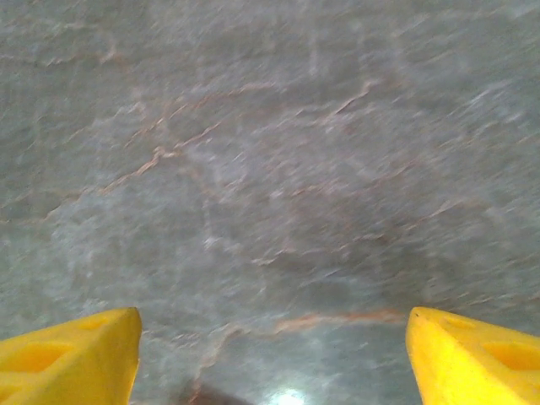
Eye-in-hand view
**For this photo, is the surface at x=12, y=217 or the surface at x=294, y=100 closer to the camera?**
The surface at x=294, y=100

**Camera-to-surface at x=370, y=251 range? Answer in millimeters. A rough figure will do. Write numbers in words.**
One hundred thirty-six millimetres

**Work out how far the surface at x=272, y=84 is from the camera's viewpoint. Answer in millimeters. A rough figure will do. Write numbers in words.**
One hundred fifty-three millimetres

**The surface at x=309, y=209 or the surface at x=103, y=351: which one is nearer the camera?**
The surface at x=103, y=351

